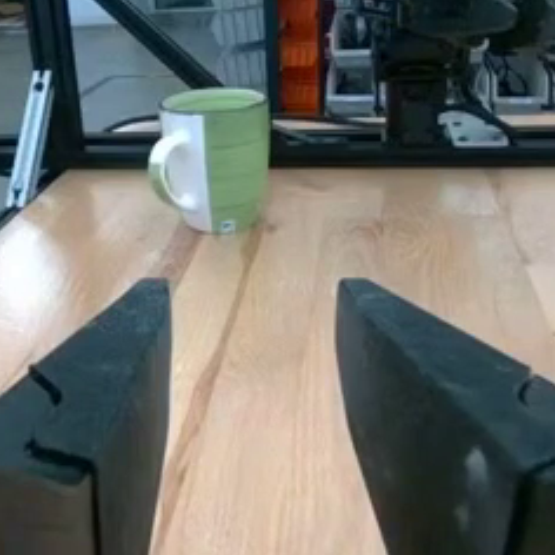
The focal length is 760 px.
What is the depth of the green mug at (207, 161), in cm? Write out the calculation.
Physical span: about 11.4 cm
Endpoints: (204, 231), (212, 90)
Span in pixels = sqrt((212 - 204)^2 + (231 - 90)^2) = 141 px
Distance from the camera = focal length * physical span / span in pixels = 760 * 11.4 / 141 = 61.4 cm
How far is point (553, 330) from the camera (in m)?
0.441
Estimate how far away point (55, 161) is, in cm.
79.5
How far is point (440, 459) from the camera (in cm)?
7.3
